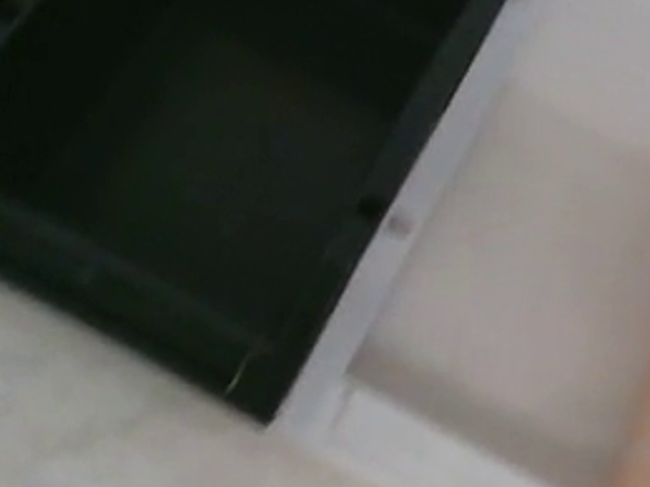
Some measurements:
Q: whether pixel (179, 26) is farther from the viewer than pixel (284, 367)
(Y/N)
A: Y
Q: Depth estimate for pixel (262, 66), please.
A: ~373 millimeters
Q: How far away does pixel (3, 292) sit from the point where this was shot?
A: ~331 millimeters
